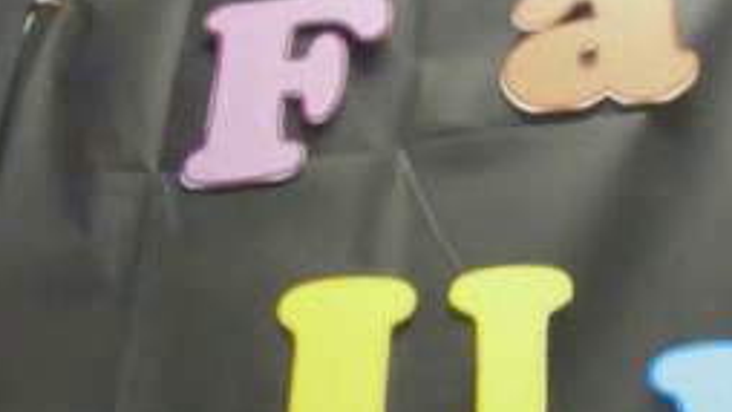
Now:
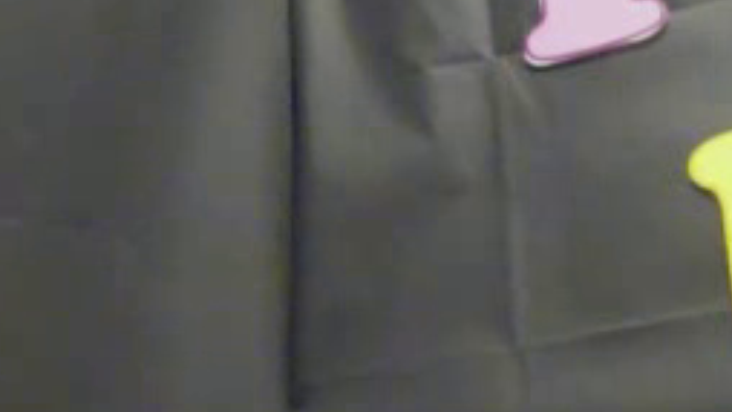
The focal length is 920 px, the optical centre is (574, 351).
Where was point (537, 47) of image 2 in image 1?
[191, 171]
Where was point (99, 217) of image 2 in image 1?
out of view
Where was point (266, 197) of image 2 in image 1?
out of view
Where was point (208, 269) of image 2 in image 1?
out of view
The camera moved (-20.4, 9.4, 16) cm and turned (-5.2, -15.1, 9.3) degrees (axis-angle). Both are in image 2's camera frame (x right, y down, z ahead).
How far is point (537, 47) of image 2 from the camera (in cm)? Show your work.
Match in image 1: (191, 171)
Lens distortion: too large to triangulate
Depth by eye ≈ 108.7 cm
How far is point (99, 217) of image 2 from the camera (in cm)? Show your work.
Match in image 1: out of view, so can't triangulate
Depth by eye ≈ 84.4 cm
